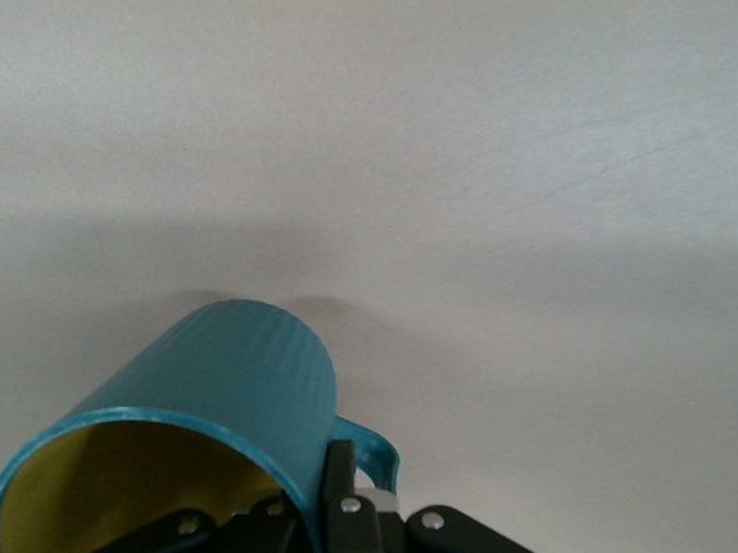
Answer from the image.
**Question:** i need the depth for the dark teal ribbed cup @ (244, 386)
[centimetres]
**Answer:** I'd say 12.9 centimetres.

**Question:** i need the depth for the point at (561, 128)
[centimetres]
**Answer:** I'd say 23.4 centimetres.

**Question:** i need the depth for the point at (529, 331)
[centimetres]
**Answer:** I'd say 25.0 centimetres.

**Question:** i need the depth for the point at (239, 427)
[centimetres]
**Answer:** I'd say 11.2 centimetres.

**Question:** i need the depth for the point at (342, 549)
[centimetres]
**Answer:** I'd say 9.4 centimetres.

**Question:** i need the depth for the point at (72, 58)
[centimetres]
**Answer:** I'd say 22.5 centimetres.

